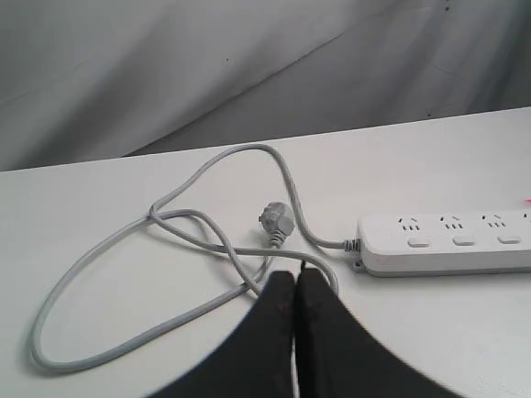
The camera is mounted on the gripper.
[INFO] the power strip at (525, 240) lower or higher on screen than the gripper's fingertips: Higher.
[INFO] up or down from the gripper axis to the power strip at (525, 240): Down.
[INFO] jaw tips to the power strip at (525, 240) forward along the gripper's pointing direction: 11.0 inches.
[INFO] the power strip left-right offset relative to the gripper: 8.4 inches to the right.
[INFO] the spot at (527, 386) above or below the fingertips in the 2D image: Below.
